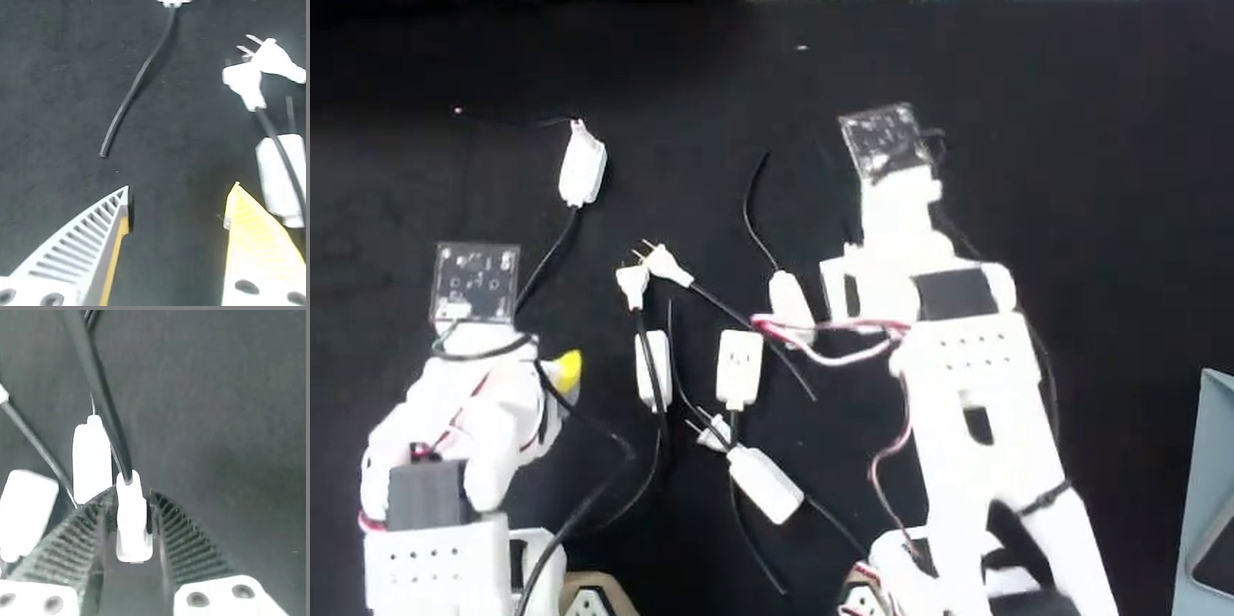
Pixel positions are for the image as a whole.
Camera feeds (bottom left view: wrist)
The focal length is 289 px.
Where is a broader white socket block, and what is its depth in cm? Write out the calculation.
Pixel: (23, 512)
Opposite edges: (5, 562), (37, 473)
Span in the image = sqrt((37 - 5)**2 + (562 - 473)**2) = 95 px
True span ~ 6.1 cm
Distance from the camera = focal length * true span / span in the image = 289 * 6.1 / 95 = 18.6 cm
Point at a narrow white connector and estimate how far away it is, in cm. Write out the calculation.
Pixel: (130, 527)
Opposite edges: (116, 516), (147, 516)
Span in the image = 147 - 116 = 31 px
True span ~ 1.2 cm
Distance from the camera = focal length * true span / span in the image = 289 * 1.2 / 31 = 11.2 cm
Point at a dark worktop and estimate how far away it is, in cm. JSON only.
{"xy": [257, 425], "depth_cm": 20.6}
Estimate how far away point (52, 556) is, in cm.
9.0
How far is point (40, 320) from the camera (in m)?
0.21
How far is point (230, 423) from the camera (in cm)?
20.6
